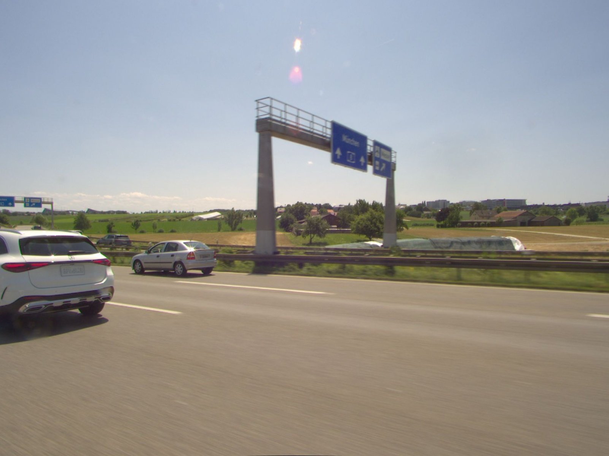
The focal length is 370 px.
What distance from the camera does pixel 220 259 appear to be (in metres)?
14.6

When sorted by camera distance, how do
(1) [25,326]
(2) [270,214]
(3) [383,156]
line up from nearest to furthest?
(1) [25,326]
(2) [270,214]
(3) [383,156]

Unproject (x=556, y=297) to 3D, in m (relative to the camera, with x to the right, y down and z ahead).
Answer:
(6.45, 1.72, 9.78)

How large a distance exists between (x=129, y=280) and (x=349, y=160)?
67.2 ft

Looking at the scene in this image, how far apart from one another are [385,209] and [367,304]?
25.6 meters

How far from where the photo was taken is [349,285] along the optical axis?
12025mm

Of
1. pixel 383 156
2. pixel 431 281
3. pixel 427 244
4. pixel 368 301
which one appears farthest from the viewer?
pixel 427 244

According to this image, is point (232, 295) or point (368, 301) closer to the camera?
point (368, 301)

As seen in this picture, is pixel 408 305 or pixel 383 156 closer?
pixel 408 305

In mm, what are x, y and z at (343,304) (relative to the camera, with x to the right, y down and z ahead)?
(906, 1710, 8637)

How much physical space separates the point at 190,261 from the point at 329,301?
7.31 metres

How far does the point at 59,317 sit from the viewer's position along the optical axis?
4.95 m

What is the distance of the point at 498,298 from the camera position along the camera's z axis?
376 inches

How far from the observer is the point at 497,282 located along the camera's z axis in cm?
1212

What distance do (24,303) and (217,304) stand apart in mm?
4043

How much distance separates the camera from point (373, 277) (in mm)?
13759

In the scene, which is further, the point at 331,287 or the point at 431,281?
the point at 431,281

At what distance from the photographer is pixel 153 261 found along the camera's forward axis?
15.6 meters

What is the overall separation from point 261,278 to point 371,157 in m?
17.5

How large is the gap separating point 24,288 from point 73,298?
0.70m

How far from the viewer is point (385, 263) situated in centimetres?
1396

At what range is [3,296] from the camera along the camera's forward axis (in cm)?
543

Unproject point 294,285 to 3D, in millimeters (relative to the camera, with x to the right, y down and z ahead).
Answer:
(-347, 1807, 12078)
